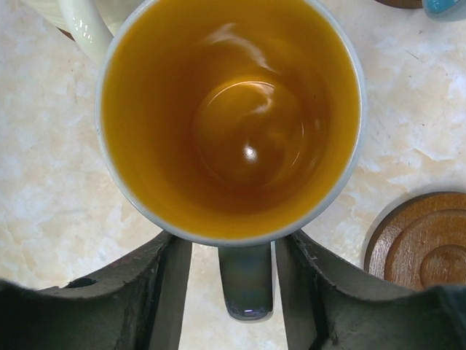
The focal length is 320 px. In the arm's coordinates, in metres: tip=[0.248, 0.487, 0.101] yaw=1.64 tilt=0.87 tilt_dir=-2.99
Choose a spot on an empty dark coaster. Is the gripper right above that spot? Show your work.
Empty dark coaster: at (452, 244)
Spot straight below the gripper: (233, 220)
Error right in the image ≈ 0.140 m
Error up in the image ≈ -0.024 m
Image right, in the arm's axes = (cos(yaw), sin(yaw)) = (cos(1.64), sin(1.64)) = (-0.069, 0.998)
Image up, in the arm's axes = (-sin(yaw), cos(yaw)) = (-0.998, -0.069)
Move = error right * image right + error up * image up = 0.140 * (-0.069, 0.998) + (-0.024) * (-0.998, -0.069) = (0.014, 0.141) m
Target = tip + move = (0.248, 0.487) + (0.014, 0.141) = (0.262, 0.628) m
Length of the move = sqrt(0.014^2 + 0.141^2) = 0.142 m
Lined up (within 0.02 m)? 0.142 >= 0.02, so no
